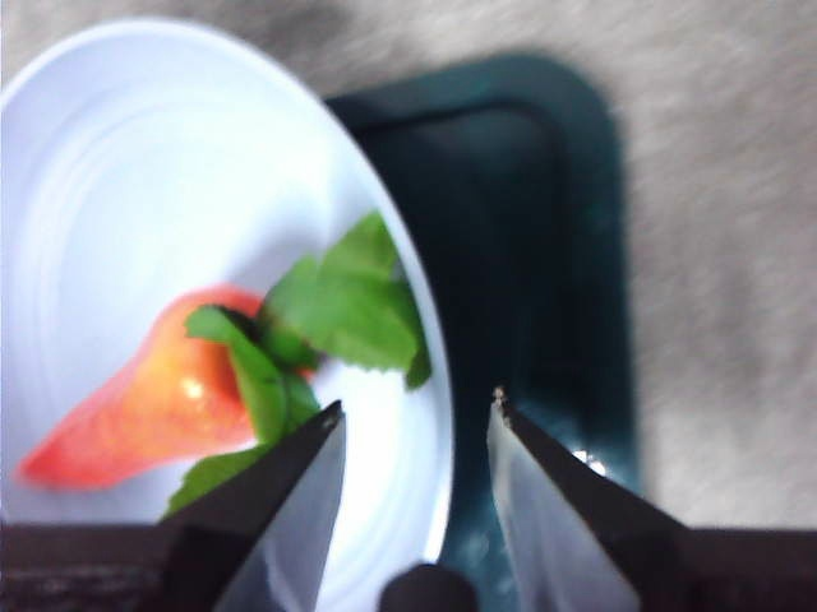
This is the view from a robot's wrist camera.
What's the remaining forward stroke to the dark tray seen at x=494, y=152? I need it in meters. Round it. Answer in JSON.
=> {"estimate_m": 0.04}
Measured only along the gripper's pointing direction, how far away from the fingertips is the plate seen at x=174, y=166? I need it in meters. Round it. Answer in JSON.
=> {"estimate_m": 0.08}
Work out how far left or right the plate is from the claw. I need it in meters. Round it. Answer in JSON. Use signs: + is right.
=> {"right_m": -0.08}
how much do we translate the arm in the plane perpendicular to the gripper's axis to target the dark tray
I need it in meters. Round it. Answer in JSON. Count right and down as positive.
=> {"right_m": 0.02, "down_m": -0.06}
